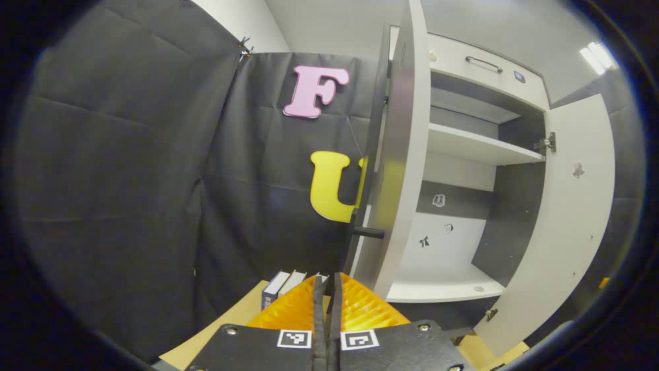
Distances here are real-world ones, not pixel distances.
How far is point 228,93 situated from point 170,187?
24.07 inches

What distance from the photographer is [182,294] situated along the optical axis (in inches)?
33.34

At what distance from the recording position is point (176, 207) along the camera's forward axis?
2.757 feet

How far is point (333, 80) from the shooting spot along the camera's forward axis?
85.5 cm

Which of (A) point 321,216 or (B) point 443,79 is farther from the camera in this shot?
(A) point 321,216

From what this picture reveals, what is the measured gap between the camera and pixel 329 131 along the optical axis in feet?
2.797

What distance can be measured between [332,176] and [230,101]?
645mm

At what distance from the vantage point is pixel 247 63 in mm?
858

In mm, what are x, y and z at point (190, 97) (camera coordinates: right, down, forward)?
(-768, -534, 880)

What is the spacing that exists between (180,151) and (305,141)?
2.123 feet

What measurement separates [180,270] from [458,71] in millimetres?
1400

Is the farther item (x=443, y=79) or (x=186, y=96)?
(x=186, y=96)

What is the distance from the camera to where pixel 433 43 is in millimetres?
252

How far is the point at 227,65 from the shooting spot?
2.885ft

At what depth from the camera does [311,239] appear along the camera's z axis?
2.822 feet

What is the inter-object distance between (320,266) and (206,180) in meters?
0.685

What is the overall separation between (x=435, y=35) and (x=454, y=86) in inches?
5.85

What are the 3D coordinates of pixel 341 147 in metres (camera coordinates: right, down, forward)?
(0.050, -0.174, 0.850)

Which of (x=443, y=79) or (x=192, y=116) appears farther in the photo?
(x=192, y=116)

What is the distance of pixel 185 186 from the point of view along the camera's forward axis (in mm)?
848

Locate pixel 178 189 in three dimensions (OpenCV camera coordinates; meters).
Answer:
(-0.737, 0.036, 0.844)
